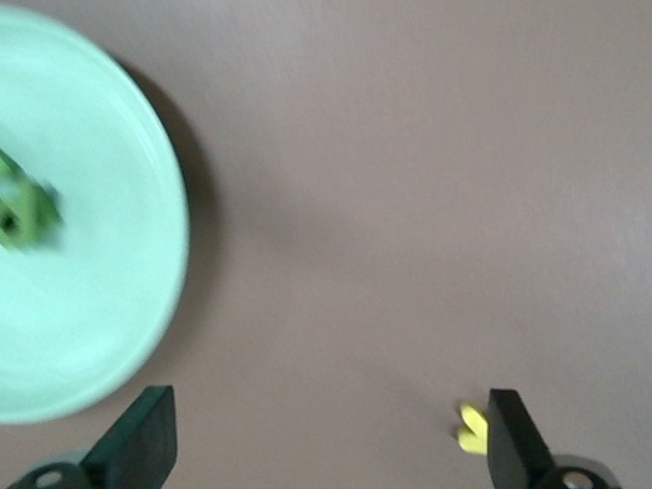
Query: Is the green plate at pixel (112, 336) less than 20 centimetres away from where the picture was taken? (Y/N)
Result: N
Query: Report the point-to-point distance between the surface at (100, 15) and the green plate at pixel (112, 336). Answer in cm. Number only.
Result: 16.3
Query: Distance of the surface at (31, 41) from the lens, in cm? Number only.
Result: 28.2
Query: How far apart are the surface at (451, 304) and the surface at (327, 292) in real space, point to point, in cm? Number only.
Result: 6.2
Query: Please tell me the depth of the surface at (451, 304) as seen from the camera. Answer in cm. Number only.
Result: 28.3
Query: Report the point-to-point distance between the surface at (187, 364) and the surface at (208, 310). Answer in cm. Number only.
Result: 3.2
